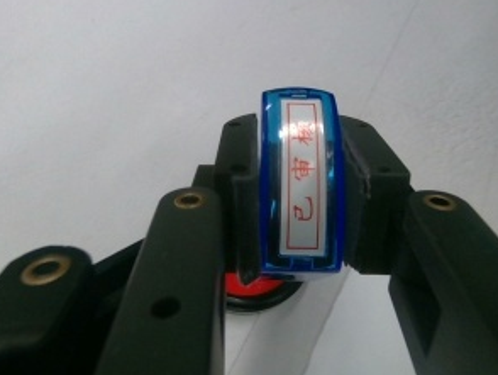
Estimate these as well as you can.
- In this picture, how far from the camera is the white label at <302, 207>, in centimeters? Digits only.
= 9.8
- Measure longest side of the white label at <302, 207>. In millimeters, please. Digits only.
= 44
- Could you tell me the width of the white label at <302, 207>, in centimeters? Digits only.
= 1.1
